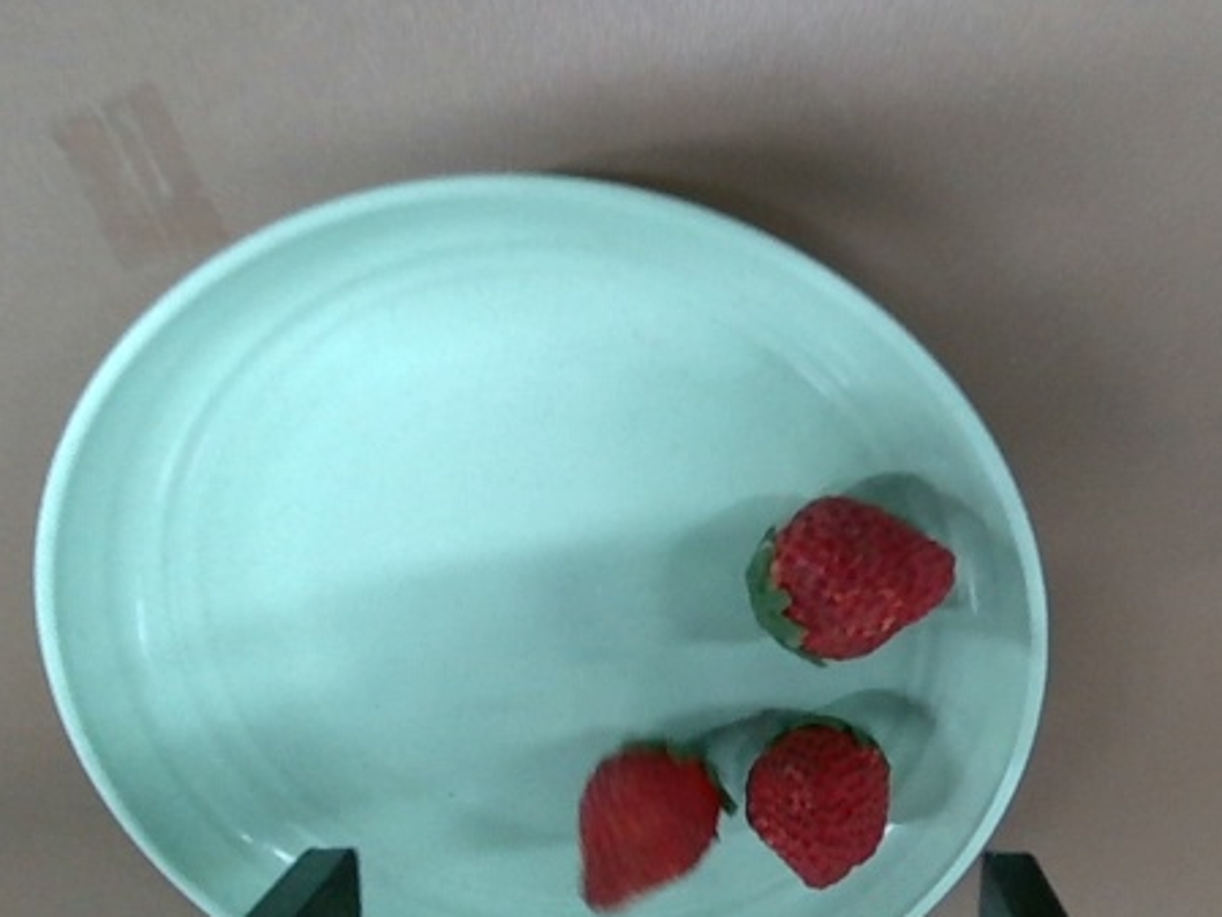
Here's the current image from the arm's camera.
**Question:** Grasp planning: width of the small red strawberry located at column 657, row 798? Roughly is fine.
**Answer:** The small red strawberry located at column 657, row 798: about 3 cm.

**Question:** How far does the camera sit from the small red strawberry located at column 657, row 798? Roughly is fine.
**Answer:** It's about 23 cm away.

